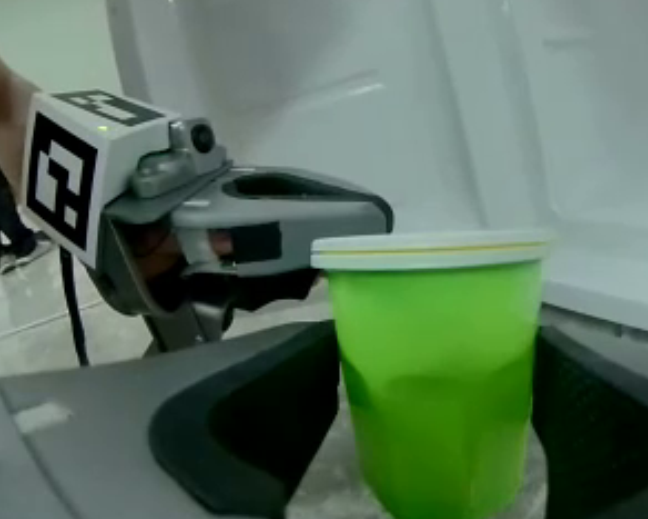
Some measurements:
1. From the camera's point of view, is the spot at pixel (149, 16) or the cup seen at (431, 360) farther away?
The spot at pixel (149, 16).
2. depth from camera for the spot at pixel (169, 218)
Around 16.6 cm.
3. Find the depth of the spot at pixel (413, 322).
Around 7.4 cm.
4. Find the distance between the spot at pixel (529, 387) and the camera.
Around 8.1 cm.
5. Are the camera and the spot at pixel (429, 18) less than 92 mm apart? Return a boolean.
False
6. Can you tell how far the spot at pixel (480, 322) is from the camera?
Around 7.0 cm.
